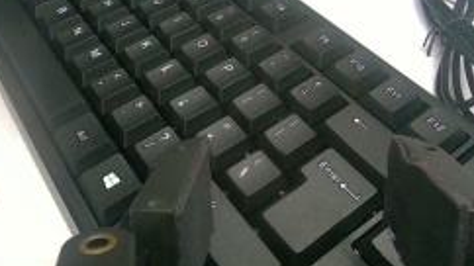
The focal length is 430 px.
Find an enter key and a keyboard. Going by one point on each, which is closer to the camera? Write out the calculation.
Enter key: at (316, 216), depth ≈ 12.7 cm
Keyboard: at (153, 47), depth ≈ 17.5 cm
Compare the depths: 12.7 < 17.5
Closer to the camera: enter key
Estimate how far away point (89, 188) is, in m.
0.14
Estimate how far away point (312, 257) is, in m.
0.12
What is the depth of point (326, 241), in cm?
12.5
